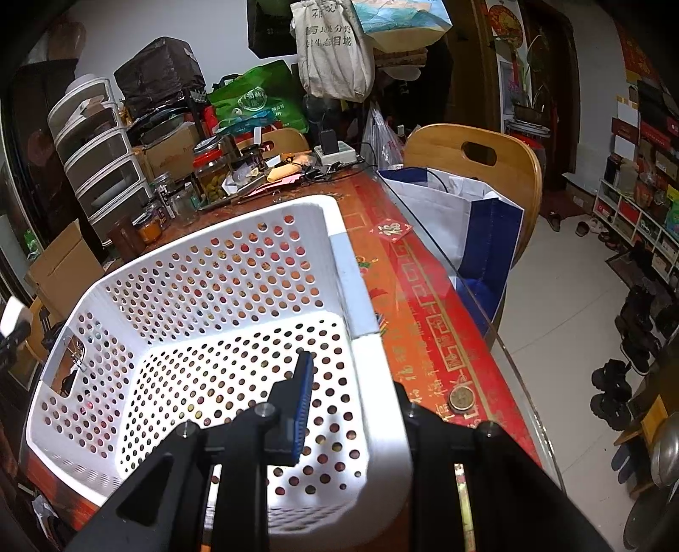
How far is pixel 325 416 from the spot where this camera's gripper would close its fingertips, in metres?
0.082

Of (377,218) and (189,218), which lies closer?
(377,218)

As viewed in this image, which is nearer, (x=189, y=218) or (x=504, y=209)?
(x=504, y=209)

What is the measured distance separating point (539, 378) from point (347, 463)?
1078 millimetres

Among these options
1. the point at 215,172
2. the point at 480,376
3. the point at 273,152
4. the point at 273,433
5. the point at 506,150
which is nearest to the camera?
the point at 273,433

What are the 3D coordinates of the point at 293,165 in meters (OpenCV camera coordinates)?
(-0.108, -0.321, 0.604)

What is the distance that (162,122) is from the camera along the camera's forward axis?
0.747 m

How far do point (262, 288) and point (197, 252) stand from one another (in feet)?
0.225

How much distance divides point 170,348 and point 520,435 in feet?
1.214

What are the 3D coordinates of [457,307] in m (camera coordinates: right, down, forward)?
(0.126, 0.016, 0.253)

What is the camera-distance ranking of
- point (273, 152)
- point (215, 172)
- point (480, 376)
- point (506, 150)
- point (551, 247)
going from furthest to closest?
point (551, 247) → point (273, 152) → point (215, 172) → point (506, 150) → point (480, 376)

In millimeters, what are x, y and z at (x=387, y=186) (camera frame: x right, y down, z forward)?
(106, -220, 509)

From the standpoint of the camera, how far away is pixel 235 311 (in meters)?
0.251

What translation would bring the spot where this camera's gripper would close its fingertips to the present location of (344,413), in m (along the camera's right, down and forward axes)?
(0.005, 0.057, 0.057)

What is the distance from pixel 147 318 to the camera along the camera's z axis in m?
0.247

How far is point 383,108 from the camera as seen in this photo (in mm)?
731

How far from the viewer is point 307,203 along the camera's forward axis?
185mm

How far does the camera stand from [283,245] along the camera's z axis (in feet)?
0.685

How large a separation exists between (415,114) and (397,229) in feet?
2.461

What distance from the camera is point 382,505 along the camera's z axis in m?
0.053

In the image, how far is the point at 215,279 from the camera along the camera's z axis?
226 millimetres

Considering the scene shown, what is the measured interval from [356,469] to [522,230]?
1.540 feet

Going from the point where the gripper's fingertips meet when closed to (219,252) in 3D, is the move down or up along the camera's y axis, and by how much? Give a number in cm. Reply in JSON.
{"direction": "up", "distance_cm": 7.0}

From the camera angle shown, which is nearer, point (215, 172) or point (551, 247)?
point (215, 172)

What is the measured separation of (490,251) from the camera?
45.1 centimetres

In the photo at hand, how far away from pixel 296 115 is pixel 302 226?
1.044 m

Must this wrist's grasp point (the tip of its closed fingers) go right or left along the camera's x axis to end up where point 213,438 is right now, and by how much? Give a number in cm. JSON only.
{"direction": "left", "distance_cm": 4.3}
